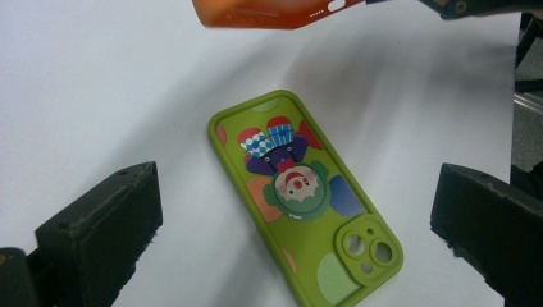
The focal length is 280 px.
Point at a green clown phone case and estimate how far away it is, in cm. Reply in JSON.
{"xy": [332, 243], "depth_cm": 17.4}
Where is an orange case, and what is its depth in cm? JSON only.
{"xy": [267, 14], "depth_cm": 14.9}
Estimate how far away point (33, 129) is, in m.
0.19
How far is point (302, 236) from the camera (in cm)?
17.3
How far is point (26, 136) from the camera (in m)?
0.19
